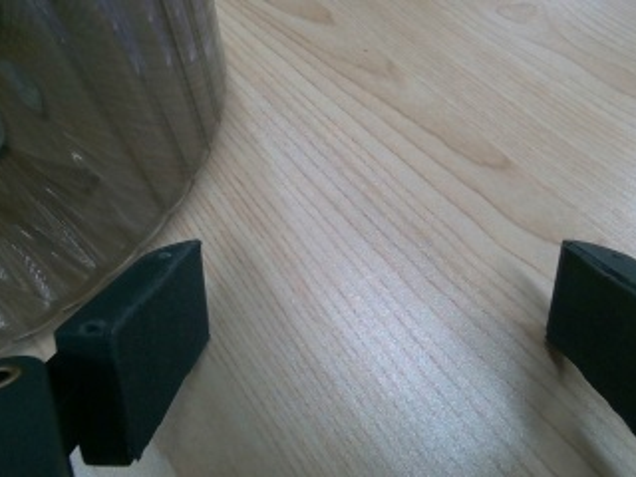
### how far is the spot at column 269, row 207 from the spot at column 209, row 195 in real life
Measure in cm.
Around 1.7 centimetres.

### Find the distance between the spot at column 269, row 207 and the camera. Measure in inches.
Maybe 4.7 inches.

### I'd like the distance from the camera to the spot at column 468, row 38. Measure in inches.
I'd say 5.8 inches.

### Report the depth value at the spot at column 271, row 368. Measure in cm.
Depth: 9.9 centimetres.

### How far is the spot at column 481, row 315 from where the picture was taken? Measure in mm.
That's 101 millimetres.

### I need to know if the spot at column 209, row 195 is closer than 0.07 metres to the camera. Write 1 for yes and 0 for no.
0

